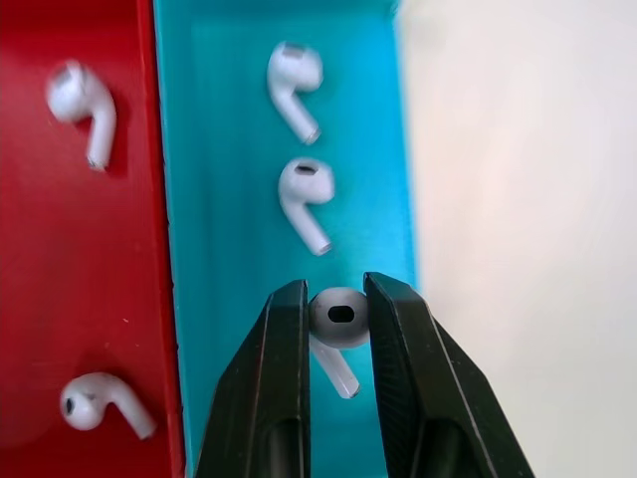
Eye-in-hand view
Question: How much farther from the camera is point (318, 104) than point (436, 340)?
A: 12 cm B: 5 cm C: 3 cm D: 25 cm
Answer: A: 12 cm

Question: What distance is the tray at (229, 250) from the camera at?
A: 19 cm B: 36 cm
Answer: A: 19 cm

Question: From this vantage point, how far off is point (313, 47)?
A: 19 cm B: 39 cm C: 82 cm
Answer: A: 19 cm

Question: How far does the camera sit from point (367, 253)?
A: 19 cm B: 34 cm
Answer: A: 19 cm

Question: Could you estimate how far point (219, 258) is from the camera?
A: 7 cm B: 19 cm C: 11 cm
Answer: B: 19 cm

